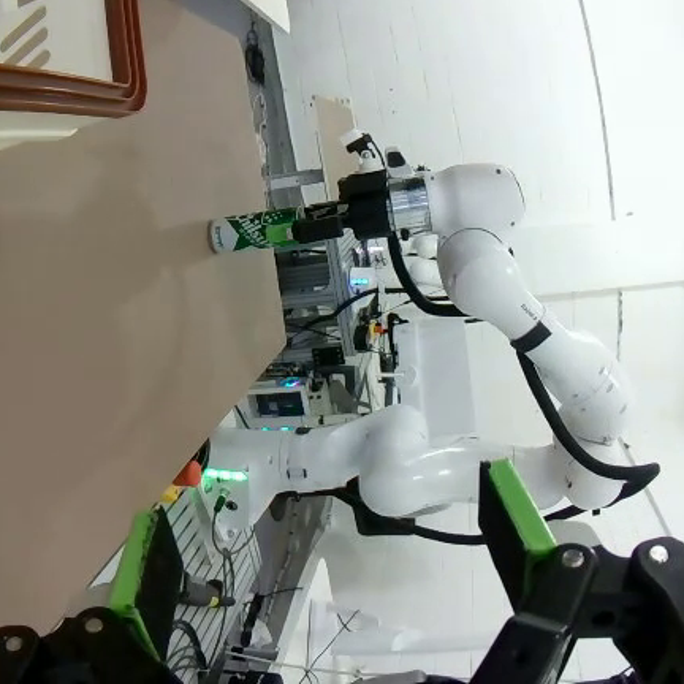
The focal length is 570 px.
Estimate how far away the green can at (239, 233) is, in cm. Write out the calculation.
Physical size ~ 12.0 cm
Edge pixels: (209, 237), (292, 227)
Size in the image = sqrt((292 - 209)**2 + (237 - 227)**2) = 84 px
Depth = focal length * physical size / size in the image = 570 * 12.0 / 84 = 81.4 cm
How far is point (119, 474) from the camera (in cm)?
53.8
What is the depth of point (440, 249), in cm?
70.4
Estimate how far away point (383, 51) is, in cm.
425.0
